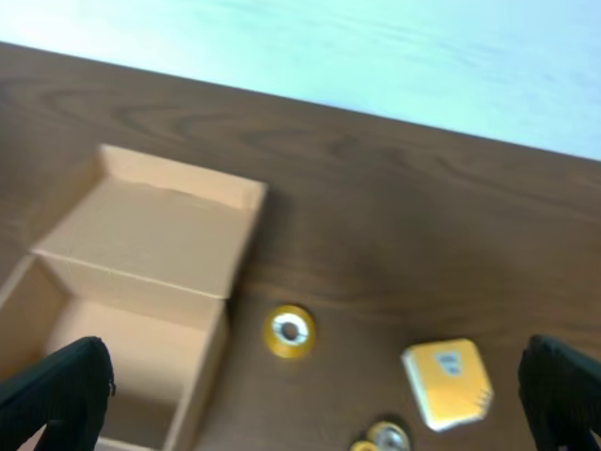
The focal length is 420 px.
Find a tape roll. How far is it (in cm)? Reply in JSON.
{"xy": [288, 346], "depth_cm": 45.8}
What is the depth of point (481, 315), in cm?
52.1
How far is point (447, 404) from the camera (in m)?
0.439
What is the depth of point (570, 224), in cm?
61.5
